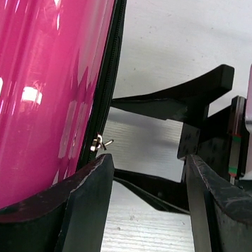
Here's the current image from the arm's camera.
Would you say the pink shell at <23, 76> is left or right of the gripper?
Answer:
left
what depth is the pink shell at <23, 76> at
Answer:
0.104 m
